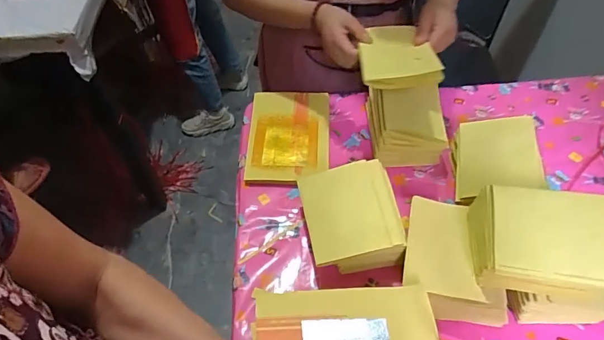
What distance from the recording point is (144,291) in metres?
0.335

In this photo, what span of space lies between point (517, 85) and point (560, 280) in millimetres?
498

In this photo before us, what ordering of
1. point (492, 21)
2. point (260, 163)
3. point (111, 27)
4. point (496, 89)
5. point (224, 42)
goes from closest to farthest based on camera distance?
1. point (260, 163)
2. point (496, 89)
3. point (492, 21)
4. point (111, 27)
5. point (224, 42)

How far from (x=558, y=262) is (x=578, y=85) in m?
0.535

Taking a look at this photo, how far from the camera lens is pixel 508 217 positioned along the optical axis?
1.816 ft

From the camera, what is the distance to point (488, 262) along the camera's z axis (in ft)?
1.801

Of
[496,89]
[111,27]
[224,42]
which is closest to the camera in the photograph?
[496,89]

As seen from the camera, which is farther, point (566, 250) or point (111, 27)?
point (111, 27)

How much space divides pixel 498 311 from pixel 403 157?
31.3 centimetres

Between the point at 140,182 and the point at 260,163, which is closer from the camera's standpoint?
the point at 260,163

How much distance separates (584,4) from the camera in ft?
4.949

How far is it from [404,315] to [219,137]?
140.4cm

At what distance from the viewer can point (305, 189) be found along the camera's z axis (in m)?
0.724

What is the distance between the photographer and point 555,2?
150.7 centimetres

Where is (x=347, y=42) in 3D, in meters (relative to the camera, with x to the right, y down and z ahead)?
(0.077, -0.221, 0.723)

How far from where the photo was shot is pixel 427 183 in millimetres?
774

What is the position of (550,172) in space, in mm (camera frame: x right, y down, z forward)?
(456, 6, 781)

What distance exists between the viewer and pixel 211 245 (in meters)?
1.581

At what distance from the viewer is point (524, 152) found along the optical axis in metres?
0.663

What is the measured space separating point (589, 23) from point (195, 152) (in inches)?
63.85

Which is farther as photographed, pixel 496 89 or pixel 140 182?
pixel 140 182

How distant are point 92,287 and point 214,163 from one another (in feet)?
4.641

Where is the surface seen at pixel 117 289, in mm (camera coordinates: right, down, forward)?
(-150, 96, 323)
